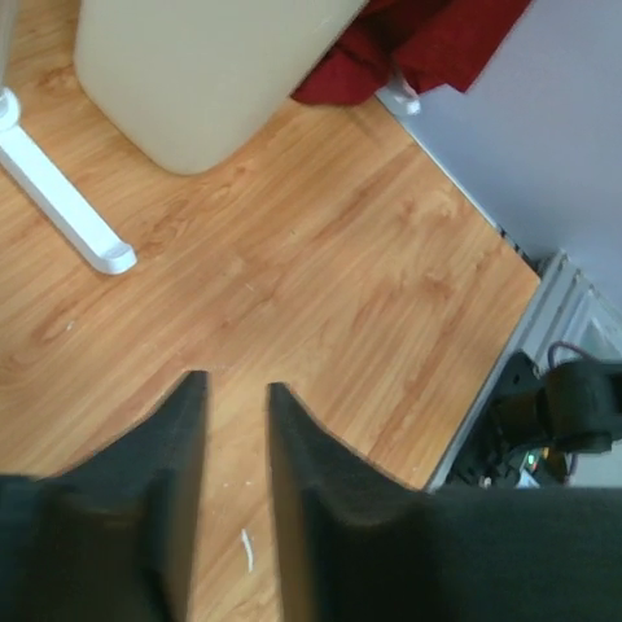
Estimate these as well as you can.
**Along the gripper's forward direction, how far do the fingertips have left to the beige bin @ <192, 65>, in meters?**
~0.350m

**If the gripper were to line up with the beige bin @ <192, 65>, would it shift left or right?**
left

